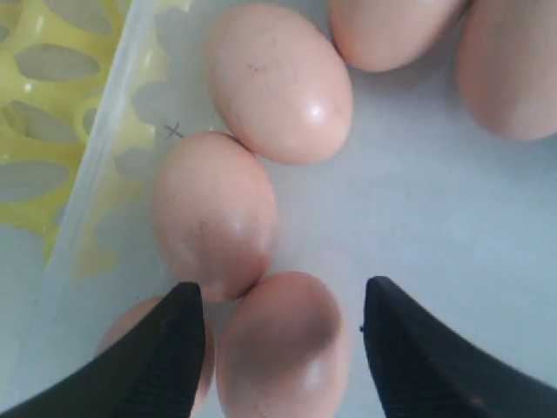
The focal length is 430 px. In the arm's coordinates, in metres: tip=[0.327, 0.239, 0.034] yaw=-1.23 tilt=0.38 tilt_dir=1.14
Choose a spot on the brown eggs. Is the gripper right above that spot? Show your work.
Brown eggs: pixel (282, 348)
Where the gripper would land: (293, 296)
Gap right in the image ≈ -0.001 m
Gap up in the image ≈ -0.012 m
Image right, in the arm's axes = (cos(yaw), sin(yaw)) = (cos(-1.23), sin(-1.23)) = (0.334, -0.942)
Image up, in the arm's axes = (-sin(yaw), cos(yaw)) = (0.942, 0.334)
Move = gap right × image right + gap up × image up = -0.001 × (0.334, -0.942) + (-0.012) × (0.942, 0.334) = (-0.012, -0.003) m
New position = tip + move = (0.327, 0.239) + (-0.012, -0.003) = (0.315, 0.236) m
Distance to move = √((-0.012)² + (-0.003)²) = 0.012 m
Lined up (within 0.02 m)? 0.012 < 0.02, so yes
